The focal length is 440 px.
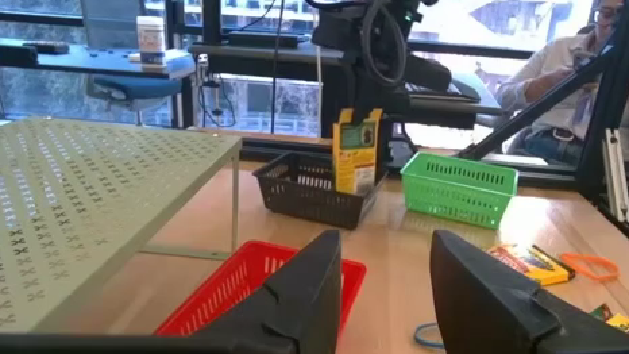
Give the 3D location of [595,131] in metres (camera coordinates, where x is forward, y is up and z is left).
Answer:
(0.678, 0.074, -0.459)

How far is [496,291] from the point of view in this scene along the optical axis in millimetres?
71

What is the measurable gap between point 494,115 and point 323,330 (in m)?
1.072

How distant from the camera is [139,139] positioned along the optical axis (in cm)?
40.6

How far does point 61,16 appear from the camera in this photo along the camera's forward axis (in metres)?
3.073

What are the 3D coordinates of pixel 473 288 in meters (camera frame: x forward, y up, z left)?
(0.076, -0.020, -0.028)

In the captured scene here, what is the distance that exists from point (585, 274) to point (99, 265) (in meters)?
0.488

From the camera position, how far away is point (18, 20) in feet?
10.200

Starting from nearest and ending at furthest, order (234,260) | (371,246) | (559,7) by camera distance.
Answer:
(234,260), (371,246), (559,7)

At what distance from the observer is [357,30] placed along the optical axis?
0.476 meters

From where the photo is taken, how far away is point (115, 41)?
9.520 ft

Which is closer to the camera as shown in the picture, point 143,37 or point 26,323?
point 26,323

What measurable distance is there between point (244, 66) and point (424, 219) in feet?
2.391

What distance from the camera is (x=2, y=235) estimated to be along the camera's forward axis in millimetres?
241

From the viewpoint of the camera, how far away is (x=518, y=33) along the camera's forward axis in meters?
2.900

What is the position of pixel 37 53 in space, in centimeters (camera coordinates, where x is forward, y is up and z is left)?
(206.1, 56.3, 125.9)

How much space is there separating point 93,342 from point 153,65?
214.7 centimetres

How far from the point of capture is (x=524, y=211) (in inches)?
24.75

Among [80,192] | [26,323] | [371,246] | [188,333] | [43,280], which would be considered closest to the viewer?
[26,323]

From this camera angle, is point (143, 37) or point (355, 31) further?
point (143, 37)

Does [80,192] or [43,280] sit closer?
[43,280]

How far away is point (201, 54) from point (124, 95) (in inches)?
59.46

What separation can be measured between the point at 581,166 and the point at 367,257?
45.6cm
